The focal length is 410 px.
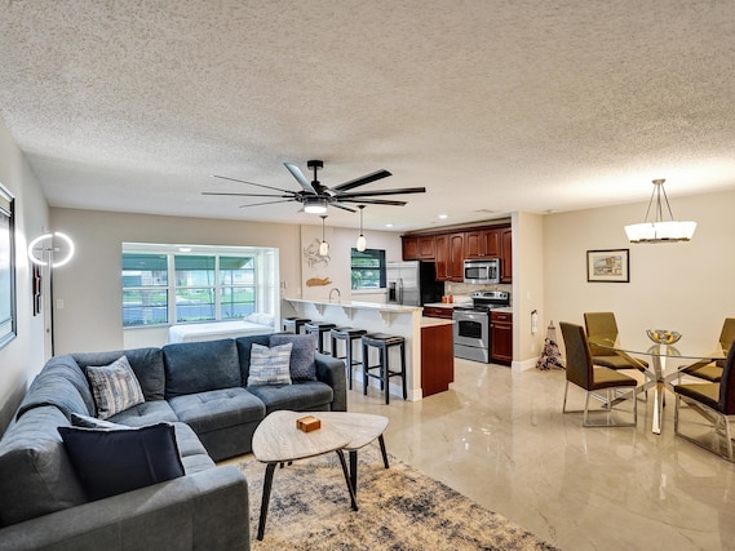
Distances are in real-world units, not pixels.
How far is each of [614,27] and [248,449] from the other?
136 inches

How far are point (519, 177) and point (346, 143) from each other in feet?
6.09

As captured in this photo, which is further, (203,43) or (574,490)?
(574,490)

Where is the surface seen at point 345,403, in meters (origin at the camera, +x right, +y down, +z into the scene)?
(-0.21, 1.25, 3.99)

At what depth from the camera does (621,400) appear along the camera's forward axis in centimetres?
411

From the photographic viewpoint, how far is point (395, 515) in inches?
96.0

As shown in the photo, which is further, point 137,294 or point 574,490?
point 137,294

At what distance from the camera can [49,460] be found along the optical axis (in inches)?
61.8

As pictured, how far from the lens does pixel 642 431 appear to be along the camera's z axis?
369 centimetres

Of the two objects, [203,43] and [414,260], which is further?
[414,260]

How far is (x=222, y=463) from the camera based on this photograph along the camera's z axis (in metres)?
3.16

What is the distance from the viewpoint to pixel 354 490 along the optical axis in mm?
2538

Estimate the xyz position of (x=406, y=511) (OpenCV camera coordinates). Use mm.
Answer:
(236, 1434, 2476)

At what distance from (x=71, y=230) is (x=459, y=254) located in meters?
5.81

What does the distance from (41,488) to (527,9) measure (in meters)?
2.40

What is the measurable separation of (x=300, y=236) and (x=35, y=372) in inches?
166

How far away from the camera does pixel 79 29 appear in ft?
4.76

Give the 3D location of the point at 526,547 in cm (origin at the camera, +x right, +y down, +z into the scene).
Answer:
(83, 143, 214)

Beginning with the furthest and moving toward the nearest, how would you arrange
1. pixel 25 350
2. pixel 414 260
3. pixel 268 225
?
pixel 414 260 > pixel 268 225 > pixel 25 350

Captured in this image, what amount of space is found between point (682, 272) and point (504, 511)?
396 cm

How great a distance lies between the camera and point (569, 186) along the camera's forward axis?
4.13m

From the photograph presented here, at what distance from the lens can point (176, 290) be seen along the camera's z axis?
7.15 m

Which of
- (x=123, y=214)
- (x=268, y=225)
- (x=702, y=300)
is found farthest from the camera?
(x=268, y=225)
